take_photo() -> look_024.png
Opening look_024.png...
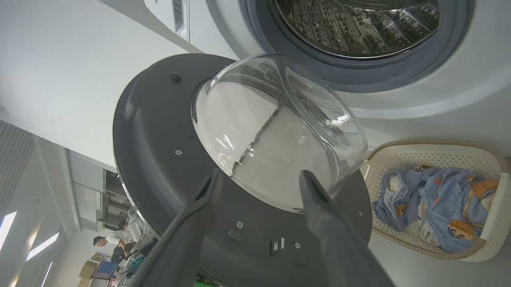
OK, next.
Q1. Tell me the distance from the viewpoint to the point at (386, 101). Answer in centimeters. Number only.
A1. 43.9

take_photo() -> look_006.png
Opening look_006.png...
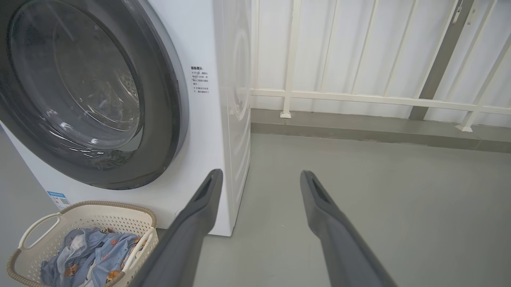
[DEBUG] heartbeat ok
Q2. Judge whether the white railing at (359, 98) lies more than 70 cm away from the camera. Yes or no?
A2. Yes

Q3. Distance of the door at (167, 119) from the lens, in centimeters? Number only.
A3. 36.4

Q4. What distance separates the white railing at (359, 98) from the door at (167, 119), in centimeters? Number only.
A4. 115.6

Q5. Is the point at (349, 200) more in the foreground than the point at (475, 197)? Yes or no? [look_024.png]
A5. Yes

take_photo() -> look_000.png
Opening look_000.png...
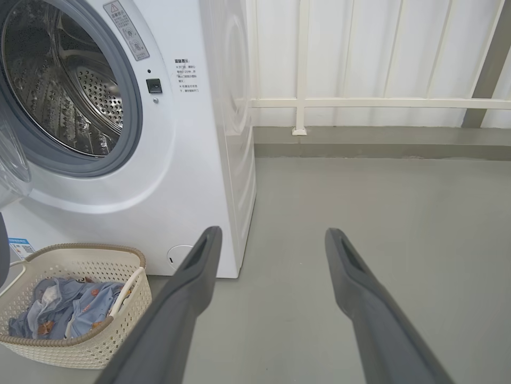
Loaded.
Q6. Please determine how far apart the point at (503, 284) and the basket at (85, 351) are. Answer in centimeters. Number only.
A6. 88.7

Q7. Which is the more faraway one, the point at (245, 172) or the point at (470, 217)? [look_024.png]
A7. point at (470, 217)

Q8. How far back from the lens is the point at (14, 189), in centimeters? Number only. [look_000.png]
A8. 35.7

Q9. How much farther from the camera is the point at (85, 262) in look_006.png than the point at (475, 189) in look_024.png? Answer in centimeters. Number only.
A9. 13.0

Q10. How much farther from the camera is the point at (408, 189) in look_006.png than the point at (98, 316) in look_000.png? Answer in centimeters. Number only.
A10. 27.4

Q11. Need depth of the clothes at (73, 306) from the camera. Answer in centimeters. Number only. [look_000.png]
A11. 57.3

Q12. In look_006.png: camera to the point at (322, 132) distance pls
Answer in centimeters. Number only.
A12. 120.4

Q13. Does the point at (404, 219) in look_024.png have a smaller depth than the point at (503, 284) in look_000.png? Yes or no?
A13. Yes

